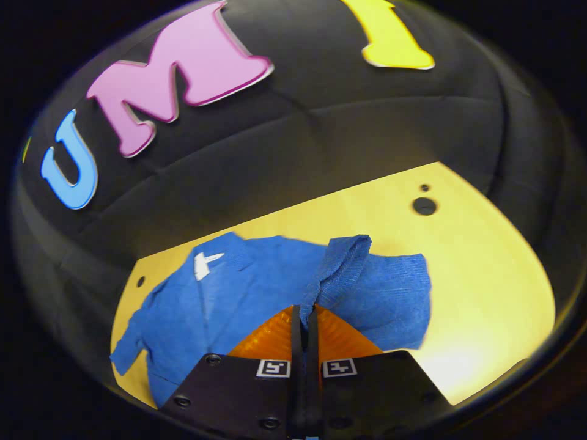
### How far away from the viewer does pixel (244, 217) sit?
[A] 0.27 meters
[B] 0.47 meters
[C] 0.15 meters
B

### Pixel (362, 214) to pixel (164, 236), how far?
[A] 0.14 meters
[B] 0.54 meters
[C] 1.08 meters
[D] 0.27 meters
B

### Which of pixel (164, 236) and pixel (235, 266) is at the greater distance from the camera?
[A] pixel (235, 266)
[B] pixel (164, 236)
B

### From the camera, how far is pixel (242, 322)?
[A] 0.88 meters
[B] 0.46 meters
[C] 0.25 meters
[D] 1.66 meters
C

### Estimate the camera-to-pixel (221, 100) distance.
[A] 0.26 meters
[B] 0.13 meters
A

